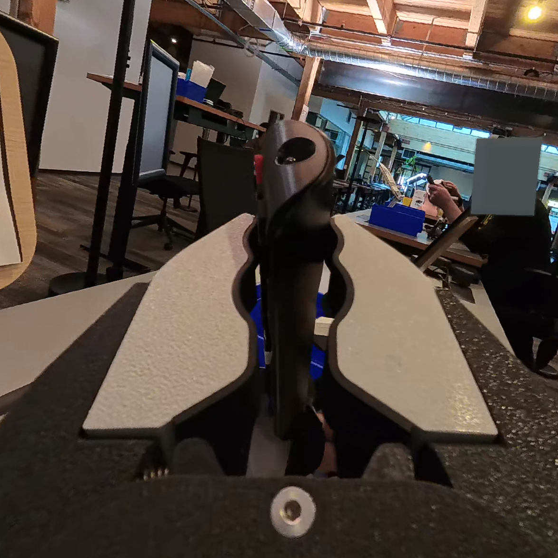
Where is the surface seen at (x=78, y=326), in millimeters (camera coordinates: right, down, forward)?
(-266, 59, 534)

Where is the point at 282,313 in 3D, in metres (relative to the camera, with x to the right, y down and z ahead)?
(0.001, 0.010, 0.128)

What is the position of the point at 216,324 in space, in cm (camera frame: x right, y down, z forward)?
(-1.3, 0.9, 8.5)

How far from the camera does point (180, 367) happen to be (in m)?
0.08

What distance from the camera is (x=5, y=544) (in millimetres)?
54

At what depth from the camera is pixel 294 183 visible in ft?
0.34

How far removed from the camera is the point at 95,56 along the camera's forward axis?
4.83 m

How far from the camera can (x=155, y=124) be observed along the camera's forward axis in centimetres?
92.9

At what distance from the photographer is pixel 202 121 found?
2.50 metres

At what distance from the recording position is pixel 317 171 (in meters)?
0.10

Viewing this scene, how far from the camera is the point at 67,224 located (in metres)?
3.23

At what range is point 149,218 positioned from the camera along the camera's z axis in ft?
11.13
